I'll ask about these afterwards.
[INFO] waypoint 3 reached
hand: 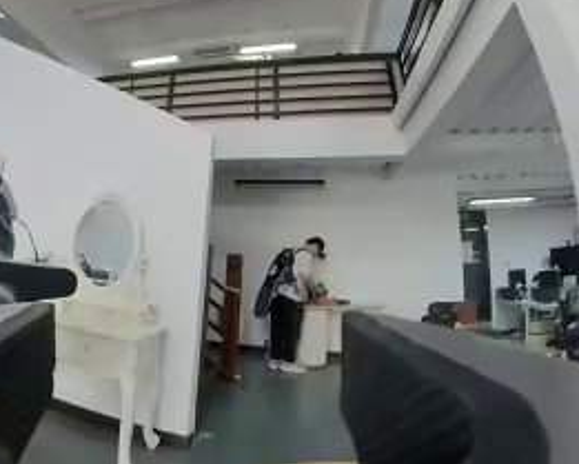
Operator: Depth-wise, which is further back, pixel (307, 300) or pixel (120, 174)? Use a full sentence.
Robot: In this photo, of pixel (307, 300) and pixel (120, 174), the more distant one is pixel (307, 300).
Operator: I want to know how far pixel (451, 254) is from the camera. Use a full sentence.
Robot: In camera coordinates, pixel (451, 254) has a depth of 4.66 metres.
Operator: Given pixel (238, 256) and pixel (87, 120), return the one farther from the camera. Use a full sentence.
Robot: Looking at pixel (238, 256) and pixel (87, 120), the one further back is pixel (238, 256).
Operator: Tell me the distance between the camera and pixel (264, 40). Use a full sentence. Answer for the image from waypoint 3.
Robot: By my estimate, pixel (264, 40) is 6.43 metres from the camera.
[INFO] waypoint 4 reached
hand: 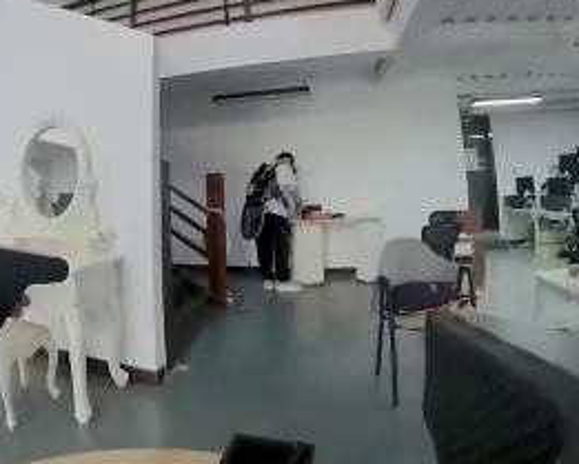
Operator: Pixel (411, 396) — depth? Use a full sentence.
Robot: Looking through the camera, pixel (411, 396) is about 1.81 metres away.
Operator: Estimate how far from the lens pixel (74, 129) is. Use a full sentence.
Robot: Pixel (74, 129) has a depth from the camera of 1.65 metres.
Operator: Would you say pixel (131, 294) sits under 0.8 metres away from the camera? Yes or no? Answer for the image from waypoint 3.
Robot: no
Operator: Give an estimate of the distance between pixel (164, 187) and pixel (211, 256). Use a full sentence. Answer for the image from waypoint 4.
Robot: A string stretched from pixel (164, 187) to pixel (211, 256) would measure 1.44 metres.
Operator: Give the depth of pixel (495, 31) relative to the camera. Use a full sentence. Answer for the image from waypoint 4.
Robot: Relative to the camera, pixel (495, 31) sits at a depth of 2.86 metres.
